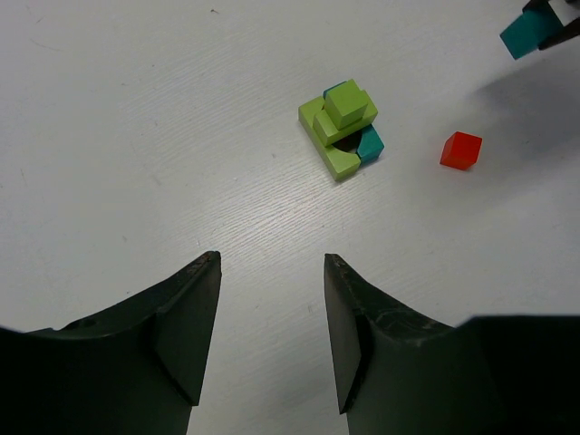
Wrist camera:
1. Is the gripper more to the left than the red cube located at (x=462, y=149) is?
yes
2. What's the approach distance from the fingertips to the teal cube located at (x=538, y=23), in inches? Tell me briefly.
Roughly 7.7 in.
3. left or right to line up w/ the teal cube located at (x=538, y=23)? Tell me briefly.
Right for the teal cube located at (x=538, y=23).
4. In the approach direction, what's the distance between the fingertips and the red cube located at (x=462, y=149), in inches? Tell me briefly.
6.8 in.
